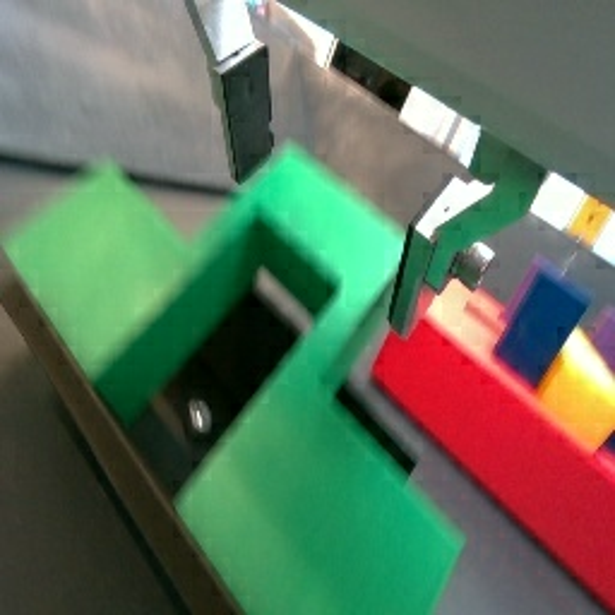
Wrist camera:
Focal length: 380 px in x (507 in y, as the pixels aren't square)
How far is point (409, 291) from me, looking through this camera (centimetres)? 11.6 centimetres
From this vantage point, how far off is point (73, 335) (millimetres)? 117 millimetres
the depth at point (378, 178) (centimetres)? 57.3 centimetres
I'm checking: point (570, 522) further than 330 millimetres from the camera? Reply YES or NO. NO
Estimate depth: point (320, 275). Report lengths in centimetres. 13.7 centimetres
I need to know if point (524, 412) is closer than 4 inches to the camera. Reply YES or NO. NO
